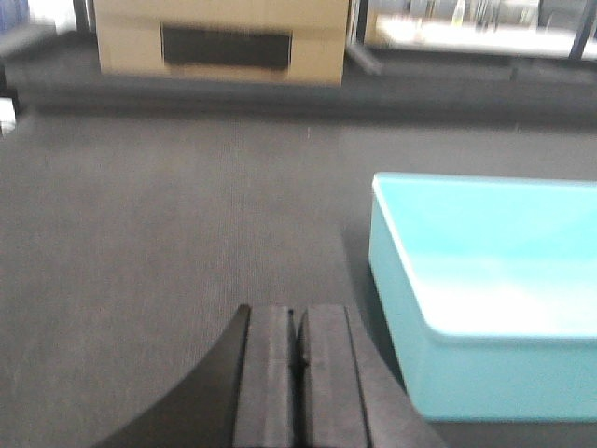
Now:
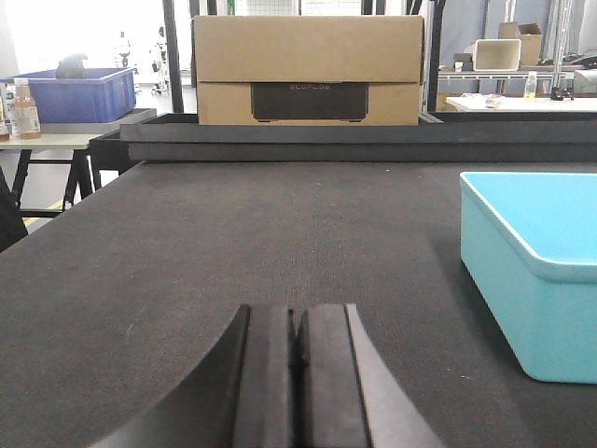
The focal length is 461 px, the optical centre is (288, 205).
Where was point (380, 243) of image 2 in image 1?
[293, 239]
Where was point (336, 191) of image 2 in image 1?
[253, 163]
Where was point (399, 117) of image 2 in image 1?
[323, 73]
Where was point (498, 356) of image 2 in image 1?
hidden
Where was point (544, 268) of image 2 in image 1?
[437, 338]
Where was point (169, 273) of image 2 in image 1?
[63, 289]
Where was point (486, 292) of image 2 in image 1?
[387, 312]
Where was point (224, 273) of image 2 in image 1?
[126, 287]
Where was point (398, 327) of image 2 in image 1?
hidden
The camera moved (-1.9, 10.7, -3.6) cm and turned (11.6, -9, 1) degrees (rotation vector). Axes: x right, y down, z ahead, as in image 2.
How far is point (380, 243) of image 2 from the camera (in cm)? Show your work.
Match in image 1: (293, 239)
Lens distortion: small
Corrected for the turn = (293, 239) rotated by (-11.6, 9, -1) degrees = (369, 336)
Disparity in y = 336 − 243 = 93 px
Pixels from centre = 336 − 205 = 131 px
Depth = (focal length × move down − pixels from centre × move ahead) / disparity = (461 × 10.7 − 131 × (-3.6)) / 93 = (4932.7 − (-471.6)) / 93 = 5404.3 / 93 = 58.1 cm
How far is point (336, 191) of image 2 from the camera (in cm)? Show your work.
Match in image 1: (253, 163)
Lens distortion: small
Corrected for the turn = (253, 163) rotated by (-11.6, 9, -1) degrees = (326, 257)
Disparity in y = 257 − 191 = 66 px
Pixels from centre = 257 − 205 = 52 px
Depth = (focal length × move down − pixels from centre × move ahead) / disparity = (461 × 10.7 − 52 × (-3.6)) / 66 = (4932.7 − (-187.2)) / 66 = 5119.9 / 66 = 77.6 cm
